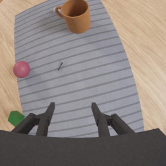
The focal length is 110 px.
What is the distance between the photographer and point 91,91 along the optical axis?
321 millimetres

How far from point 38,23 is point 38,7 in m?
0.10

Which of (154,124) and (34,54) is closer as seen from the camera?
(154,124)

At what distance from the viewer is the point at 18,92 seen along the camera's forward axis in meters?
0.34

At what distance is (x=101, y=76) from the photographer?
32.3cm

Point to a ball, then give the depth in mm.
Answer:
(21, 69), 296 mm

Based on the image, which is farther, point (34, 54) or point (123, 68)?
point (34, 54)

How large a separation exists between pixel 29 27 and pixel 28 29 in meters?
0.01

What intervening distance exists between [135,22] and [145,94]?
247 millimetres

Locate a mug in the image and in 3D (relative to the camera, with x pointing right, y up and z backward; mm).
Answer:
[74,11], at (-23, 239, -321)

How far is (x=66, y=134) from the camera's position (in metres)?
0.31

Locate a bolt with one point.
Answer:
(60, 65)

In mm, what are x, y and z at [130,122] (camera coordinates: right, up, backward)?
(142, -116, -301)

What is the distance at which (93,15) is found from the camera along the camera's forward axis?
0.35 meters

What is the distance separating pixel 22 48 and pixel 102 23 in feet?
0.98

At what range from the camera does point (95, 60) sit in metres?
0.33

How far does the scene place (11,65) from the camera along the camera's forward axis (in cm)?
35.8

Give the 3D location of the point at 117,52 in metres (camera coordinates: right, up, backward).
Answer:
(0.106, 0.094, -0.326)

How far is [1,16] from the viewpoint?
1.317 feet

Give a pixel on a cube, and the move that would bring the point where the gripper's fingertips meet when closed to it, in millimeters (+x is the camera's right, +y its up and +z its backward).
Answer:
(15, 118), offset (-194, -80, -141)
